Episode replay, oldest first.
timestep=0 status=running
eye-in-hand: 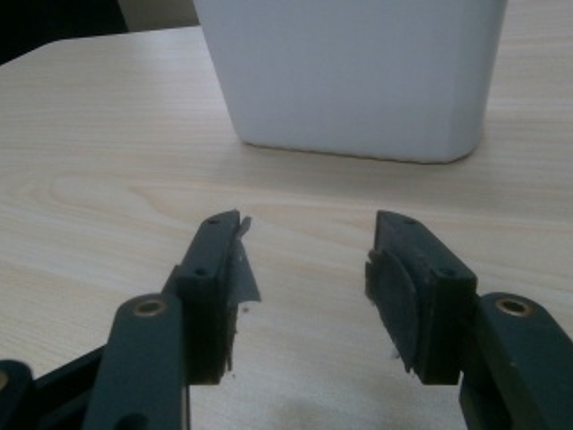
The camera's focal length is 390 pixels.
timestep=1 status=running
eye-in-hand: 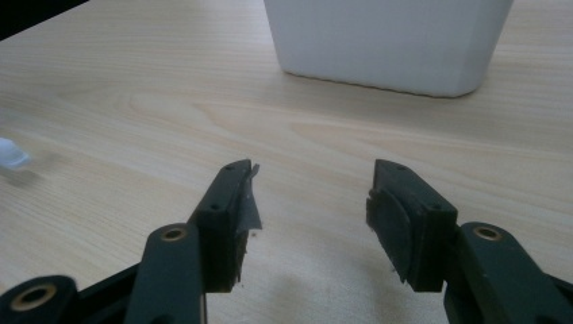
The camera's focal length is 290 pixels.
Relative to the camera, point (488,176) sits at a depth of 139 millimeters.
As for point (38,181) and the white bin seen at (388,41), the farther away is point (38,181).
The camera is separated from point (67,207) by 175 millimeters.
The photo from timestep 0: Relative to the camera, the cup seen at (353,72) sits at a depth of 183 millimeters.
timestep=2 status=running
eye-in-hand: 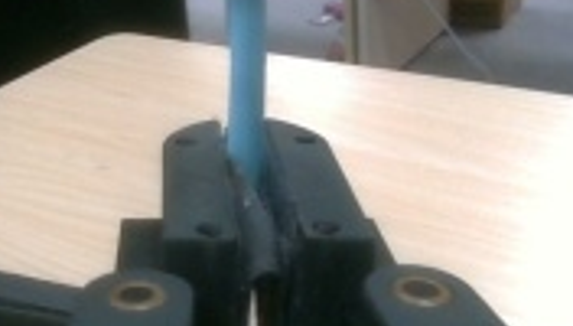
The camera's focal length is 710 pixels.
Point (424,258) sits 349 millimeters from the camera.
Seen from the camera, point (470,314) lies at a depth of 73 millimeters.
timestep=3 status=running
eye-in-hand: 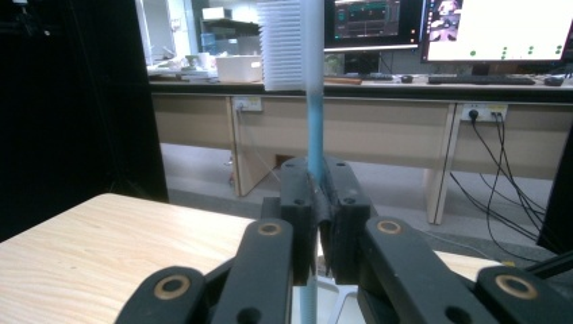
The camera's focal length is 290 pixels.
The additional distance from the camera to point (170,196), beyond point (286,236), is 1979 millimeters.
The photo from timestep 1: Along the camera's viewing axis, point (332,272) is 121 millimeters out.
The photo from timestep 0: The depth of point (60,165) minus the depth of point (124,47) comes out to -208 millimeters.
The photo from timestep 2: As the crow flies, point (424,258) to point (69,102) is 311 millimeters.
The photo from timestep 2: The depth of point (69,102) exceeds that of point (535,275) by 200 millimeters.
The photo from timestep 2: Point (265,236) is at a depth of 88 millimeters.
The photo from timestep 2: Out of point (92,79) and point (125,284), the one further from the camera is point (92,79).
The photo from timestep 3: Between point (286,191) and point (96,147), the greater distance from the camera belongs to point (96,147).
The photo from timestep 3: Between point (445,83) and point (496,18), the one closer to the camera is point (445,83).
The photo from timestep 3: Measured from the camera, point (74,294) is 390 millimeters away.
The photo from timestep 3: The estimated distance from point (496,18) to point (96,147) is 2050 millimeters.
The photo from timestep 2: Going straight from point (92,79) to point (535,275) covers 375 millimeters.
